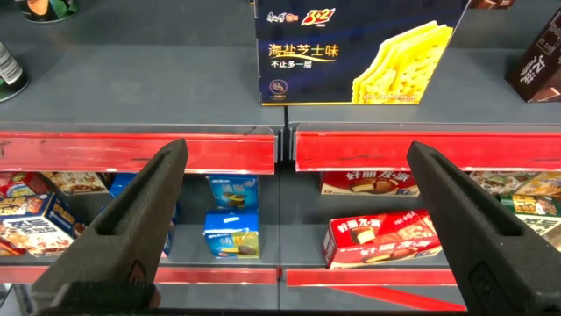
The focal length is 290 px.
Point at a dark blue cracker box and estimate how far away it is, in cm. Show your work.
Pixel: (230, 233)
Edge pixels: (203, 235), (258, 233)
Apparent size = √((258 − 203)² + (235 − 233)²) = 55 px
True size ≈ 9.8 cm
Depth = focal length × true size / apparent size = 290 × 9.8 / 55 = 51.7 cm
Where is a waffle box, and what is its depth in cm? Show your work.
Pixel: (349, 52)
Edge pixels: (258, 52), (443, 52)
Apparent size = 443 − 258 = 185 px
True size ≈ 15.3 cm
Depth = focal length × true size / apparent size = 290 × 15.3 / 185 = 24.0 cm
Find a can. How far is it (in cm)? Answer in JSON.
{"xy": [47, 14], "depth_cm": 38.7}
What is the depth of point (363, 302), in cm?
85.0
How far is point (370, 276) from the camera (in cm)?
58.9
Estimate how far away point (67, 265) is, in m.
0.066
